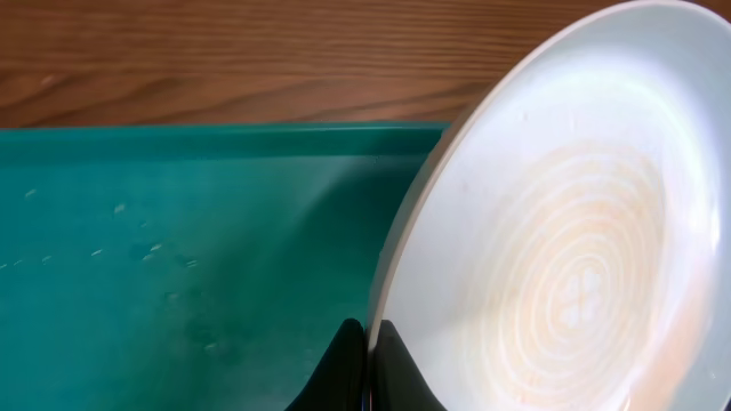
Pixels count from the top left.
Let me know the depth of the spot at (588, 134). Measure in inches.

Around 4.8 in

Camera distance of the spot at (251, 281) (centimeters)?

Around 21.0 cm

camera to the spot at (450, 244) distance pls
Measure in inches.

Around 4.4 in

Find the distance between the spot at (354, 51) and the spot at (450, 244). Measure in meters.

Around 0.158 m

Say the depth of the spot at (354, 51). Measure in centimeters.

Around 22.4 cm

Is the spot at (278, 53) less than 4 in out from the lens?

No

